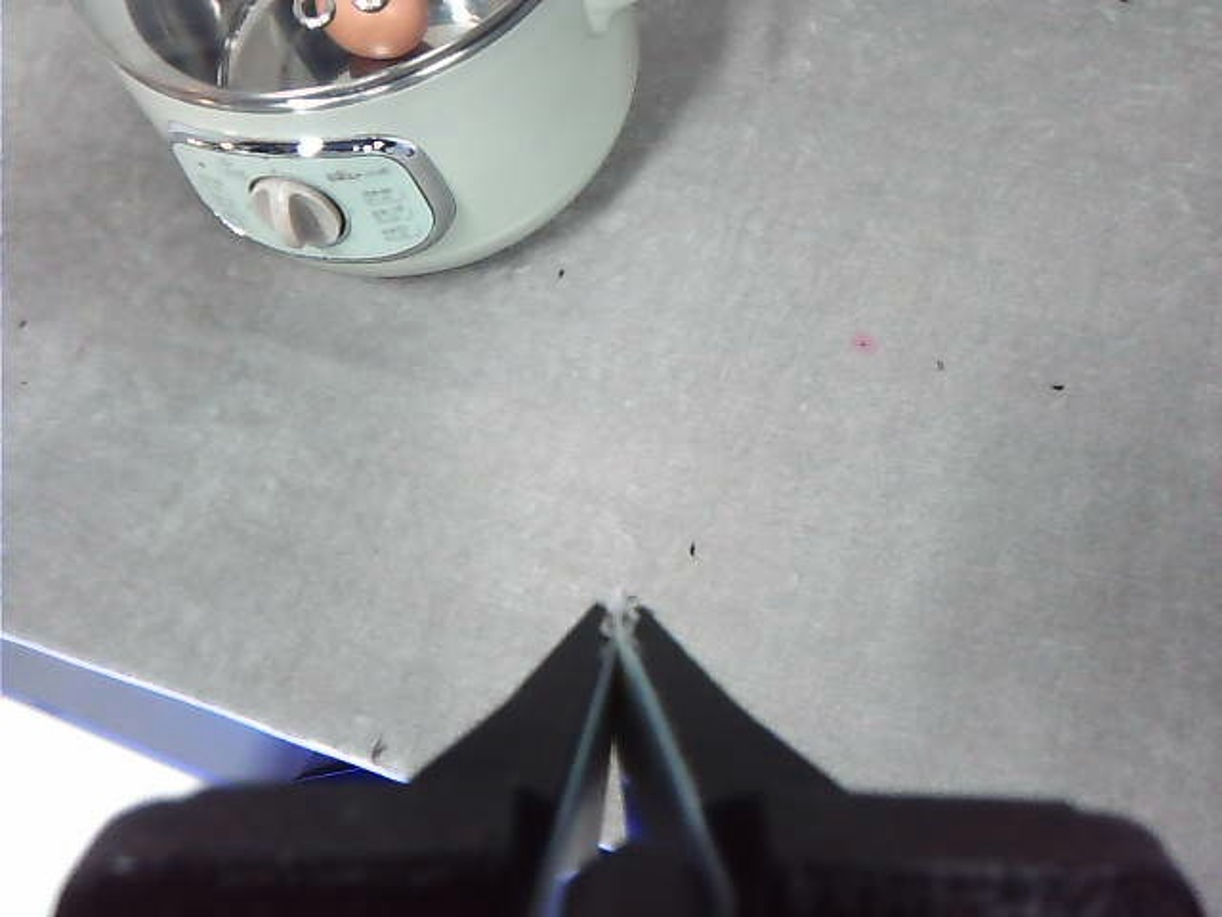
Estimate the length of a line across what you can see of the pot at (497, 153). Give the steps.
Actual size ~ 20.4 cm
Edges: (165, 139), (615, 139)
Size in the image = 615 - 165 = 450 px
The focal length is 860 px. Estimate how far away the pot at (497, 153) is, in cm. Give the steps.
Distance = focal length * actual size / size in the image = 860 * 20.4 / 450 = 39.0 cm
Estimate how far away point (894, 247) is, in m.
0.44
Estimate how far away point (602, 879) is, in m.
0.09
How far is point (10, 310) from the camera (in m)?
0.48
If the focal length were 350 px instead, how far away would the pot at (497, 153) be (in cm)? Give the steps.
Distance = focal length * actual size / size in the image = 350 * 20.4 / 450 = 15.9 cm
